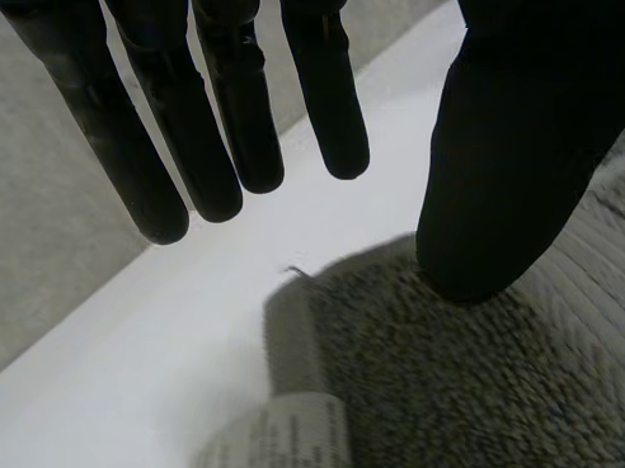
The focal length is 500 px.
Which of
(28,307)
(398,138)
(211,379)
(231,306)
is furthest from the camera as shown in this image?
(28,307)

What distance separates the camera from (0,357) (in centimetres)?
47.4

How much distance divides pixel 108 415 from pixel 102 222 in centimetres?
31.1

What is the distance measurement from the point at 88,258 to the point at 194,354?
30.8cm

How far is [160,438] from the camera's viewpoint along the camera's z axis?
223 mm

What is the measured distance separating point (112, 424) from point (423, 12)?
0.808 m

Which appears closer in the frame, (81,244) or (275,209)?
(275,209)

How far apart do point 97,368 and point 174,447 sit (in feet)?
0.498

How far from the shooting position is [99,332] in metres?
0.397

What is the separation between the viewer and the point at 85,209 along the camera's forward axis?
1.725 ft

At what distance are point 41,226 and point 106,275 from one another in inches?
3.19

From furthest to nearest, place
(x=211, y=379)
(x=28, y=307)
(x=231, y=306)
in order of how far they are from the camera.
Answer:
(x=28, y=307), (x=231, y=306), (x=211, y=379)

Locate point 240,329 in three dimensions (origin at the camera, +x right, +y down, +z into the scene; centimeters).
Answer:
(-3.9, 5.2, 26.9)

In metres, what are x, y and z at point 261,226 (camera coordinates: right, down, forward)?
(-0.040, -0.006, 0.392)

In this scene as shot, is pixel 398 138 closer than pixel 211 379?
No

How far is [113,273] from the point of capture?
0.538 m

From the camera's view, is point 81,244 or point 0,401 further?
point 81,244

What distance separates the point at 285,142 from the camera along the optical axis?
0.612 m

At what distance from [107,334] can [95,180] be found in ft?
0.702

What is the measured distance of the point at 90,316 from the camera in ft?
1.497

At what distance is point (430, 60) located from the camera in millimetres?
534

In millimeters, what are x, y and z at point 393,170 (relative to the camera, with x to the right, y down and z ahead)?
(54, -42, 335)

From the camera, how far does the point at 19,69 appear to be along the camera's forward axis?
0.494 m
